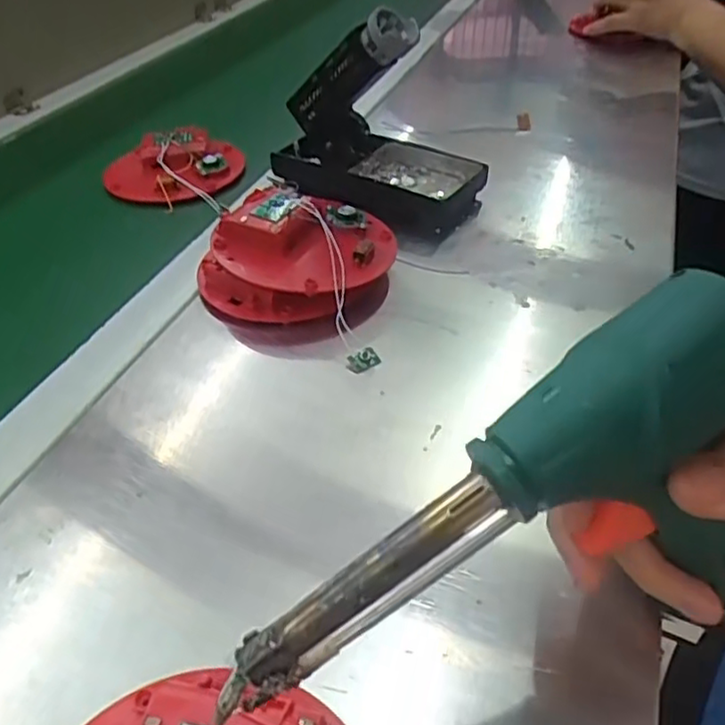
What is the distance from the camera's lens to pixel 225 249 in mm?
438

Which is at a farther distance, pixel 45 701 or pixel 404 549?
pixel 45 701

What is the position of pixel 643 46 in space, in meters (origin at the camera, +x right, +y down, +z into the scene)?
(0.363, -0.407, 0.852)

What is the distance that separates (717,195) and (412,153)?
1.729ft

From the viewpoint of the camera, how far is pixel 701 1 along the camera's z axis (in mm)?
850

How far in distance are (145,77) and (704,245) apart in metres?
0.931

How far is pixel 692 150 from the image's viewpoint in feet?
2.872

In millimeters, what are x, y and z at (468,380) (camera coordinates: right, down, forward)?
(73, 12, 451)

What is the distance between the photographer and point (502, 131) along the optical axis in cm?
65.6

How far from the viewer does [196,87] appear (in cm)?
110.4

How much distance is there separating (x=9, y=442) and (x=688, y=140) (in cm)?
88.0

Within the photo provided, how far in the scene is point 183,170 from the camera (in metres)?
0.597

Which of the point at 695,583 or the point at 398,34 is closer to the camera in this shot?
the point at 695,583

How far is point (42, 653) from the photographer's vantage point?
0.260m

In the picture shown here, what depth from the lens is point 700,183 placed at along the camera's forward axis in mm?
877

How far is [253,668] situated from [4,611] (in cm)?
15.7

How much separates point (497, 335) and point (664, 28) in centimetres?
68.5

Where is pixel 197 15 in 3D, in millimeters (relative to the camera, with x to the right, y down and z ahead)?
(-280, -587, 1118)

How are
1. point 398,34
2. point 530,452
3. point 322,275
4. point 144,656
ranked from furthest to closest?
1. point 398,34
2. point 322,275
3. point 144,656
4. point 530,452

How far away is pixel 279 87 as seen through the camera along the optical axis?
1.052 meters

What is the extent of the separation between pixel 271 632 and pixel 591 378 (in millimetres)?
112

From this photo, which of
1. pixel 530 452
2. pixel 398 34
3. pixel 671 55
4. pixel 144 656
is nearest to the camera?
pixel 530 452

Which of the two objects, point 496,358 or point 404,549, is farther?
point 496,358
